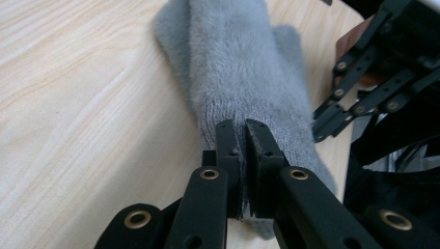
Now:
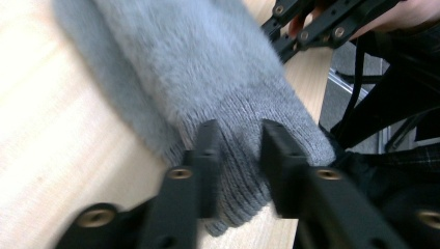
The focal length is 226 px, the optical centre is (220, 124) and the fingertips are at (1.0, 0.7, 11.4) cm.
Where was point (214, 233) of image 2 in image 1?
[264, 237]
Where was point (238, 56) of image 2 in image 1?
[278, 84]
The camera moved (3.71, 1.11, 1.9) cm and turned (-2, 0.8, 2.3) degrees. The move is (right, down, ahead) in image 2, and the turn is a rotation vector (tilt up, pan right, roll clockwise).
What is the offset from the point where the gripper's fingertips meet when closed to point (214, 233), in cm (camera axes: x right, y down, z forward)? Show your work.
In image 1: (264, 237)
Lens distortion: small
With the camera's turn undone = (264, 237) rotated by (2, -0.8, -2.3) degrees = (264, 225)
Disparity in x = 264 - 214 = 50 px
Pixels from centre = 264 - 220 = 44 px
Depth = (focal length * move right - pixels from centre * move ahead) / disparity = (226 * 3.71 - 44 * 1.9) / 50 = (838.46 - 83.6) / 50 = 754.86 / 50 = 15.1 cm
Right of the camera = (x - centre x) * depth / focal length = (214 - 220) * 15.1 / 226 = -0.4 cm
Down from the camera = (y - centre y) * depth / focal length = (233 - 124) * 15.1 / 226 = 7.3 cm
From the fingertips = (right, down, depth) - fingertips = (-0.4, 7.3, 15.1) - (1.0, 0.7, 11.4) = (-1.4, 6.6, 3.7) cm
Between the fingers? no
